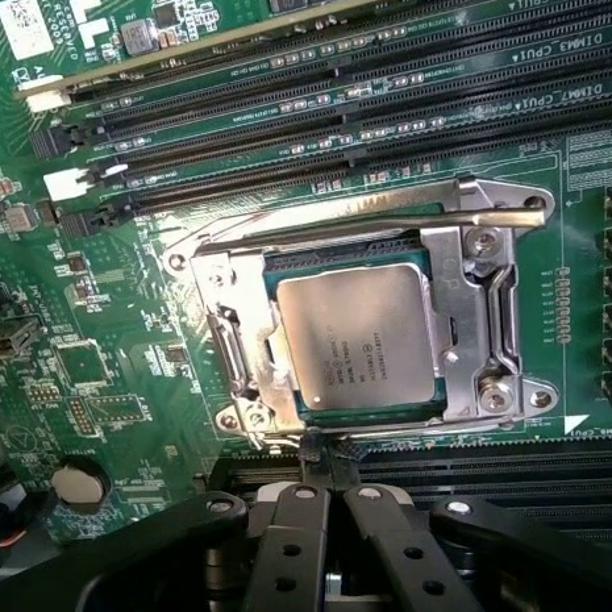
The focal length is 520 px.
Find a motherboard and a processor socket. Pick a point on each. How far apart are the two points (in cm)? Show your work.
Motherboard: at (257, 213), depth ~ 13.7 cm
Processor socket: at (354, 321), depth ~ 13.8 cm
Offset in the image plane ~ 3.8 cm
Depth offset = 13.8 - 13.7 = 0.1 cm
Straight-line distance = sqrt(offset in the image plane**2 + depth offset**2) = sqrt(3.8**2 + 0.1**2) = 3.8 cm
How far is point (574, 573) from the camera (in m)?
0.08
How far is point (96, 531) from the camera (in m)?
0.21
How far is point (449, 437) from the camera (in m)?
0.16
